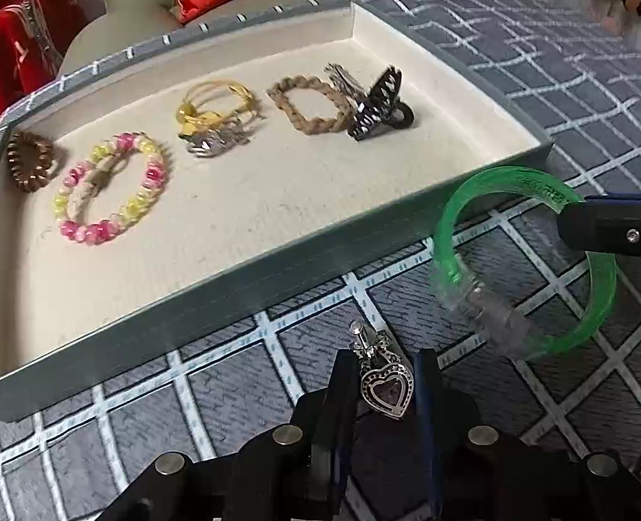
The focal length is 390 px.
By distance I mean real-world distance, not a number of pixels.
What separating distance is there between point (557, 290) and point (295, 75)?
8.37 inches

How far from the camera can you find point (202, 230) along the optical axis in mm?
172

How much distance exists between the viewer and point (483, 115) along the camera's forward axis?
19.0 cm

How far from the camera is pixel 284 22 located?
25.4 centimetres

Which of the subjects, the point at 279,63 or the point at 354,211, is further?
the point at 279,63

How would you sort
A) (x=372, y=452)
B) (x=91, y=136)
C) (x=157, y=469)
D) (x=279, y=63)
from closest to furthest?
(x=157, y=469) < (x=372, y=452) < (x=91, y=136) < (x=279, y=63)

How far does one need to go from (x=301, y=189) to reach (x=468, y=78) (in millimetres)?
115

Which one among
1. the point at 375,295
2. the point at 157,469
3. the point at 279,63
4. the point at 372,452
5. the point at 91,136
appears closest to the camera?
the point at 157,469

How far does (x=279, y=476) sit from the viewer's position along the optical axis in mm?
66

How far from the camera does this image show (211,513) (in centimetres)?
6.7

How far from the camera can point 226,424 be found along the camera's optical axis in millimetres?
126

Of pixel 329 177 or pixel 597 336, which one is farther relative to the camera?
pixel 329 177

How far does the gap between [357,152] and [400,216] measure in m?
0.07

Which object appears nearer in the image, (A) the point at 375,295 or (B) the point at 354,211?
(A) the point at 375,295

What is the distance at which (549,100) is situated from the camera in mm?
232

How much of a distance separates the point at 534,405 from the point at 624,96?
0.30 m

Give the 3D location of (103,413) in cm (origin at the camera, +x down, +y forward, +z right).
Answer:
(5.9, 12.9, -8.9)

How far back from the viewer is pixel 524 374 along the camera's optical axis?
5.00 inches

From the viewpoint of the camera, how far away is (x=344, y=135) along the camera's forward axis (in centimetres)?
20.3

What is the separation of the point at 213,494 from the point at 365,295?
3.94 inches

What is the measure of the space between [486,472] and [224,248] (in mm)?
134

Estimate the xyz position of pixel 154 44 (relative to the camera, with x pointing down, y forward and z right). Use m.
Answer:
(-0.209, 0.315, -0.173)

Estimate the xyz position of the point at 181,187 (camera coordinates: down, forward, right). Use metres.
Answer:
(-0.036, 0.188, -0.072)
